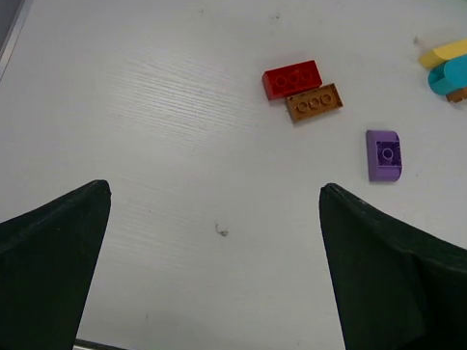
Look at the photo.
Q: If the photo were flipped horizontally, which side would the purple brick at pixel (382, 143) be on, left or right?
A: Left
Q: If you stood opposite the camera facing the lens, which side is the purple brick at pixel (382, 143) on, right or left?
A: Left
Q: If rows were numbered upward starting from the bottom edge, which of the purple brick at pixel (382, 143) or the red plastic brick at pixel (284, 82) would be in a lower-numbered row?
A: The purple brick
